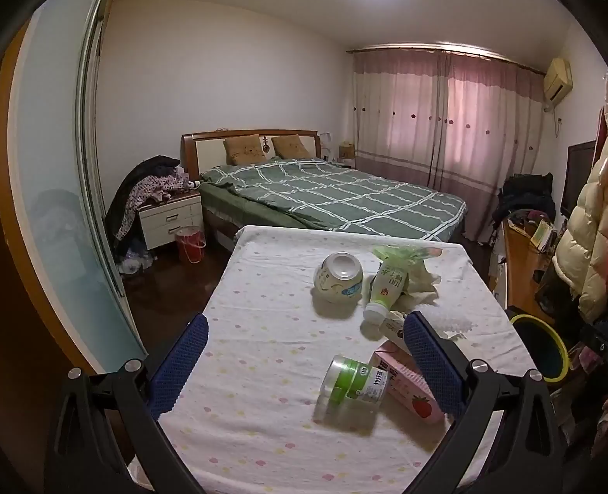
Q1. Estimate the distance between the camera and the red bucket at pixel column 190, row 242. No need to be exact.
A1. 178 cm

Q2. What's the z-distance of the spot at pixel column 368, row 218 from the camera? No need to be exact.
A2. 132 cm

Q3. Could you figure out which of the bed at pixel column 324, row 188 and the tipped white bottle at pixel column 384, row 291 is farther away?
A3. the bed

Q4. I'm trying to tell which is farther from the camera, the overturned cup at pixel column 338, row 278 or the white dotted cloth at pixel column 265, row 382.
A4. the overturned cup

